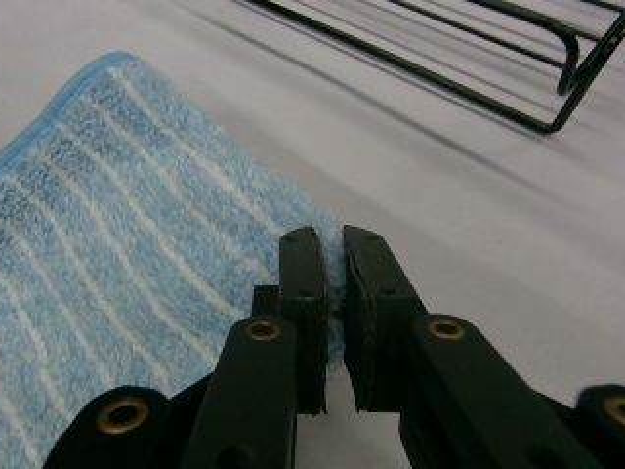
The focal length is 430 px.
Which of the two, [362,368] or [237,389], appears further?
[362,368]

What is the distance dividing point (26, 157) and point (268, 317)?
137 millimetres

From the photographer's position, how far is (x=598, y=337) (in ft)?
0.46

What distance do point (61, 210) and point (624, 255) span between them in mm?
203

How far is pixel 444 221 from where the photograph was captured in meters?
0.16

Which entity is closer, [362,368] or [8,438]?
[362,368]

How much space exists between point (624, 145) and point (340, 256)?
136 mm

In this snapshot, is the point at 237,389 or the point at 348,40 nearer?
the point at 237,389

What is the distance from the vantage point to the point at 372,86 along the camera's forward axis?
19.9cm

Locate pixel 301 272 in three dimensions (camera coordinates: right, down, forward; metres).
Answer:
(-0.002, 0.008, 0.086)

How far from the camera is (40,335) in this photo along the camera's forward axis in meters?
0.13

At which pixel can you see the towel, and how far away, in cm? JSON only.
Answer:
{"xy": [71, 243], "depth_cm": 15.1}

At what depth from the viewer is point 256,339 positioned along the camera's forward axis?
67mm

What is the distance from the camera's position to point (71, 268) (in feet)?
0.48

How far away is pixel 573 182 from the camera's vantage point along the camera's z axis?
0.544ft

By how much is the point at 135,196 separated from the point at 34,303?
5.1 cm

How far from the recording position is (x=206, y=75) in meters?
0.21

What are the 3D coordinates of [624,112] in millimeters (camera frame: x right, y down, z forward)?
(127, -50, 179)
